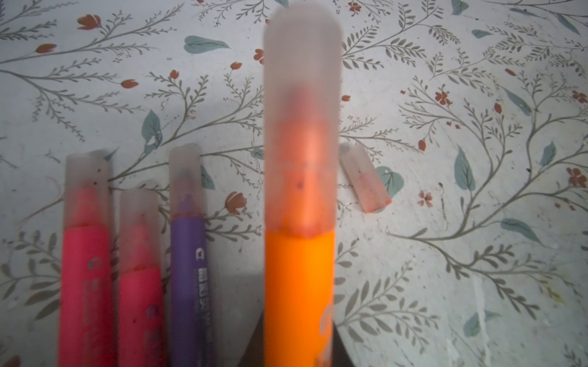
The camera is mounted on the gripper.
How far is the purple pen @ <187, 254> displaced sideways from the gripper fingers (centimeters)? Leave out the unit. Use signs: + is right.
-4.7
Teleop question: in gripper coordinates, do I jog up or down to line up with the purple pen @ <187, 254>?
up
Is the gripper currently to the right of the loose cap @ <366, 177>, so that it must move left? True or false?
false
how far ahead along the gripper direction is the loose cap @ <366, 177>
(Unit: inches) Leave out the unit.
1.9
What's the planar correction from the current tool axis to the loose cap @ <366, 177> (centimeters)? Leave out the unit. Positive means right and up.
4.4, 3.6
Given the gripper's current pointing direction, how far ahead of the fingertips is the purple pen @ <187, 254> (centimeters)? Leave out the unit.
0.8
